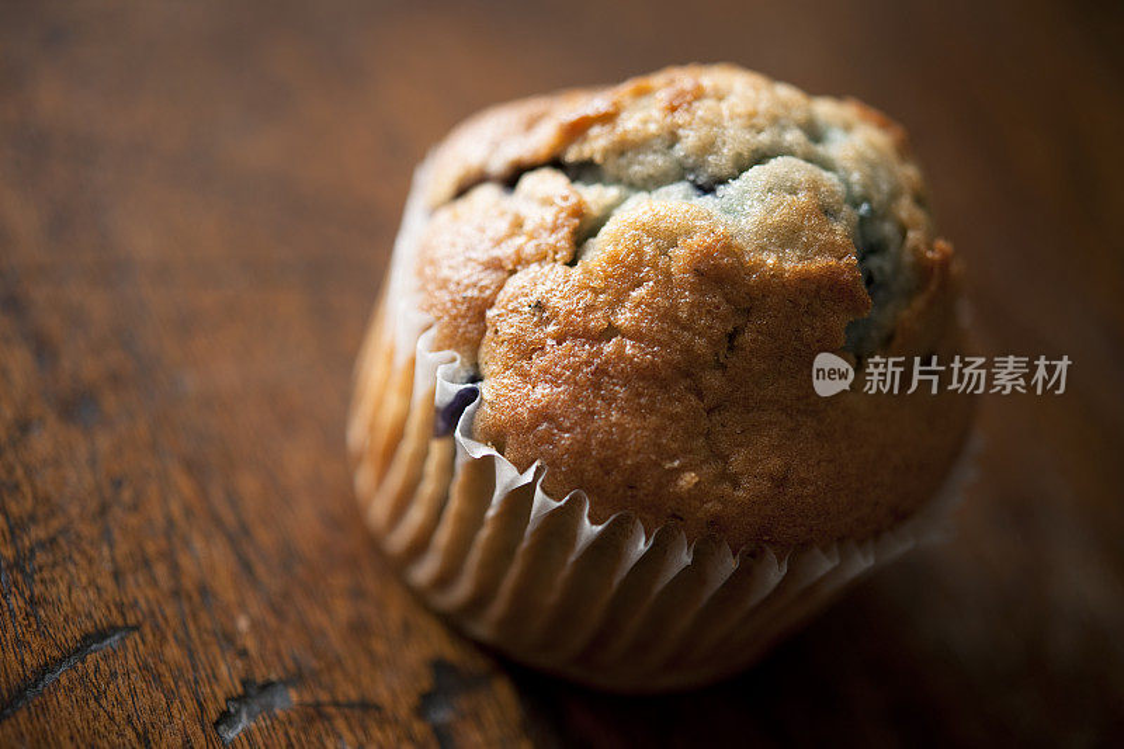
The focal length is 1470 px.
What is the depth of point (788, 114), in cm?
16.7
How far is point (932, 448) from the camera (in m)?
0.17
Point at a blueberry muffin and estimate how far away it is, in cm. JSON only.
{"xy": [654, 370], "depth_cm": 15.1}
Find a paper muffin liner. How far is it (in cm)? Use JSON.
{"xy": [555, 544], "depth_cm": 16.2}
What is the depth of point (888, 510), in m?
0.17
